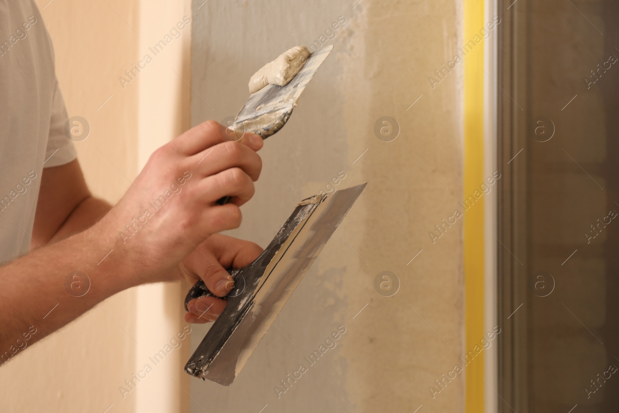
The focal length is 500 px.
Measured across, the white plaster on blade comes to 2 centimeters.
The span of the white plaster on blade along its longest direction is 5 centimeters.
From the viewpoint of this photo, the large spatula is 37 centimeters away.
